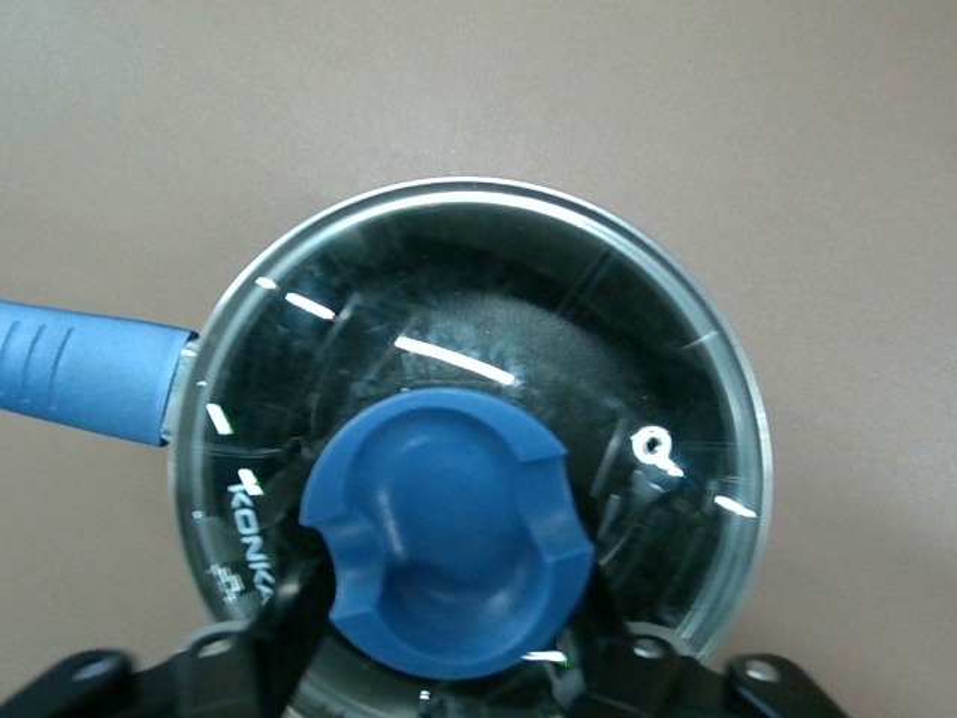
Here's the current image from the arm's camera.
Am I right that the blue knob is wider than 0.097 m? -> no
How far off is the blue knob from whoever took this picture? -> 0.129 m
